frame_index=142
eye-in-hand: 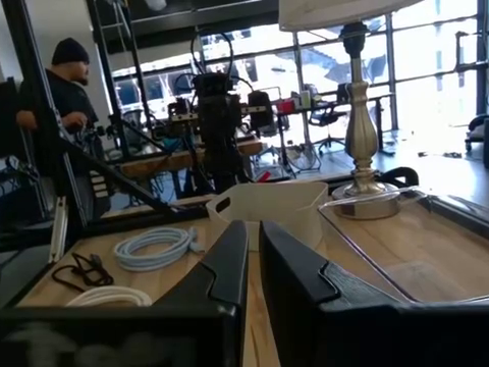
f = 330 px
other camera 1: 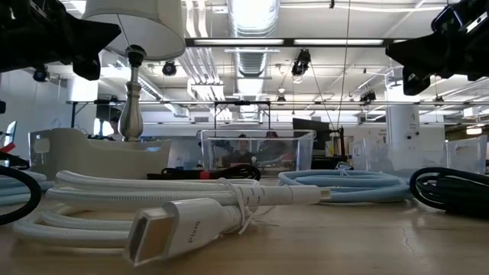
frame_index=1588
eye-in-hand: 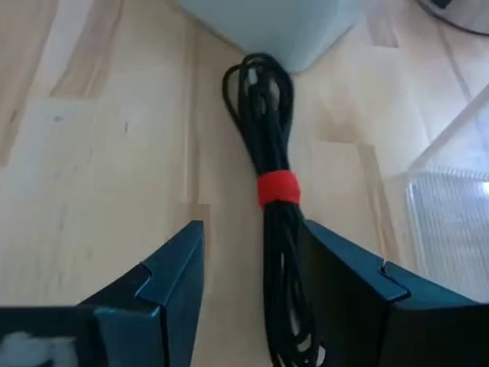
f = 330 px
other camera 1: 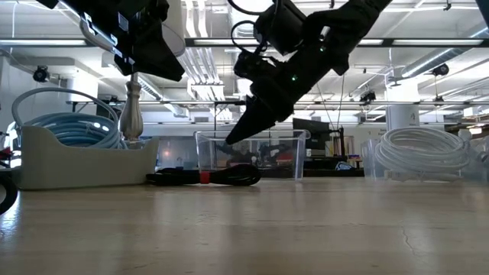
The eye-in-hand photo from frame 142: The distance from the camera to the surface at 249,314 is 0.41 meters.
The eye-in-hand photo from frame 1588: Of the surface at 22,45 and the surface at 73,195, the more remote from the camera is the surface at 22,45.
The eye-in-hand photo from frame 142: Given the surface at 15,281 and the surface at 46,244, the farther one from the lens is the surface at 46,244.
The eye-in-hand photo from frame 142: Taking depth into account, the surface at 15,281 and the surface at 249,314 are 0.48 meters apart.
